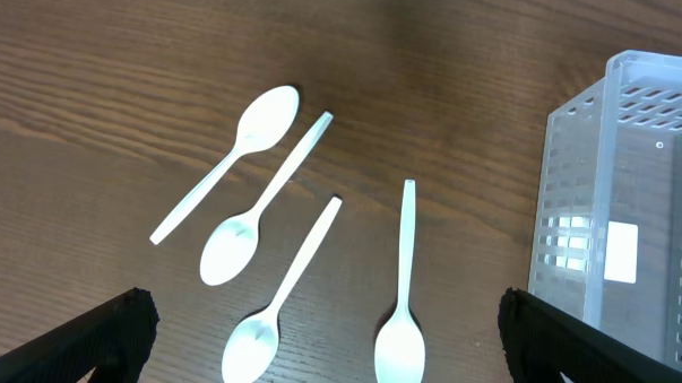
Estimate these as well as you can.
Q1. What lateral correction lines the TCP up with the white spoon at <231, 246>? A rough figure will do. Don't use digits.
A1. seven centimetres left

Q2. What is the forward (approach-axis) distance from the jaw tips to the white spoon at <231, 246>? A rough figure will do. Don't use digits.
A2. seventeen centimetres

